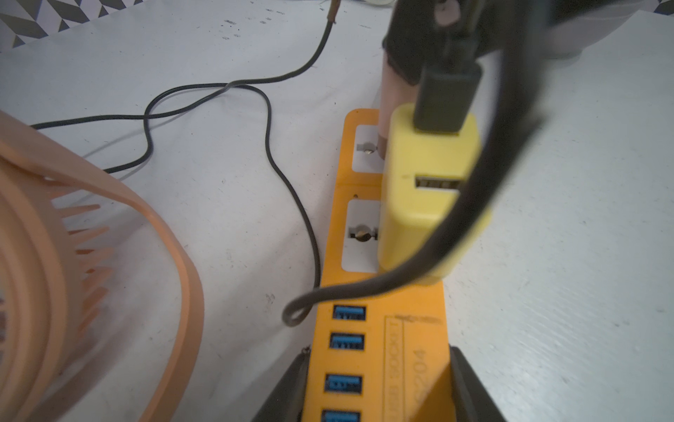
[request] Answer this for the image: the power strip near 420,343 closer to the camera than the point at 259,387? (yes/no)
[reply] Yes.
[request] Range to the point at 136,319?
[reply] Around 12.3 cm.
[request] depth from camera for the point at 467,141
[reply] About 7.9 cm from the camera.
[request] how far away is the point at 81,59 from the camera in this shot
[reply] 26.4 cm.
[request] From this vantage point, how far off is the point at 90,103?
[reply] 21.8 cm or so.
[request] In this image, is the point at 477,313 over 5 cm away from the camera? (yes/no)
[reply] Yes.
